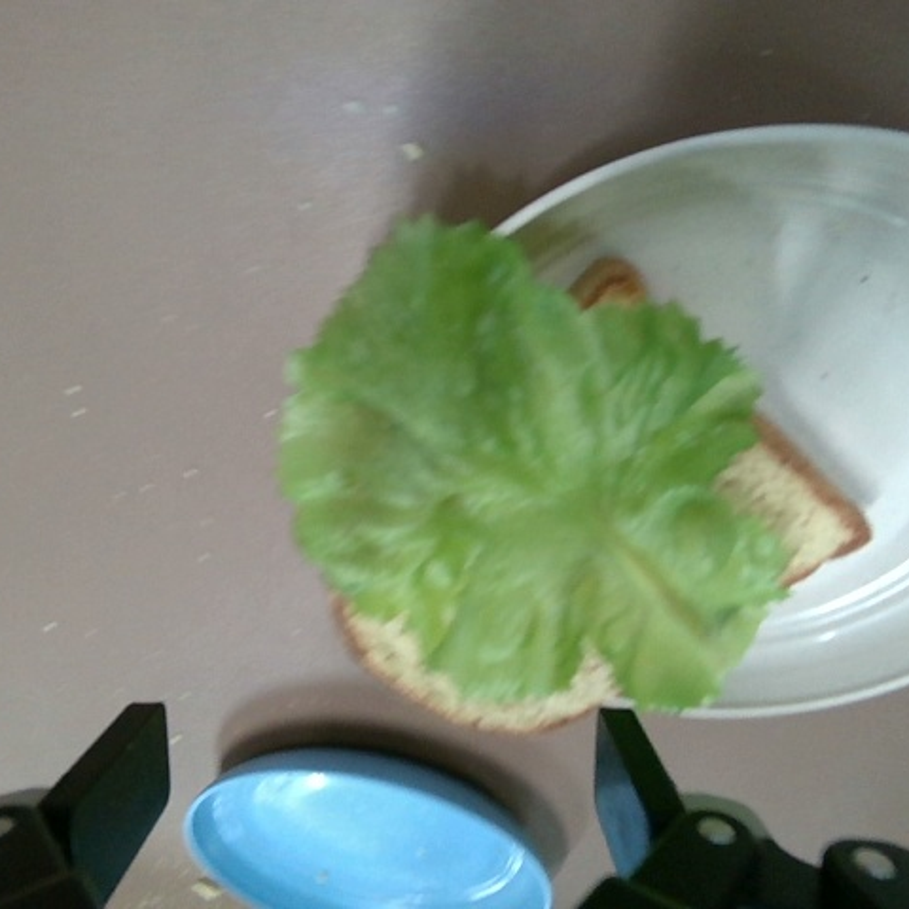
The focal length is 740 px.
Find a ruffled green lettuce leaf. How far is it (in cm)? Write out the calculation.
Location: (517, 491)
Edges: (323, 325), (743, 655)
Apparent size = sqrt((743 - 323)**2 + (655 - 325)**2) = 534 px
True size ~ 10.4 cm
Distance = focal length * true size / apparent size = 740 * 10.4 / 534 = 14.4 cm
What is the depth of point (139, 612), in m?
0.33
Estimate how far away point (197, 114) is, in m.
0.20
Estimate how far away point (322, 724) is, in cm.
36.1
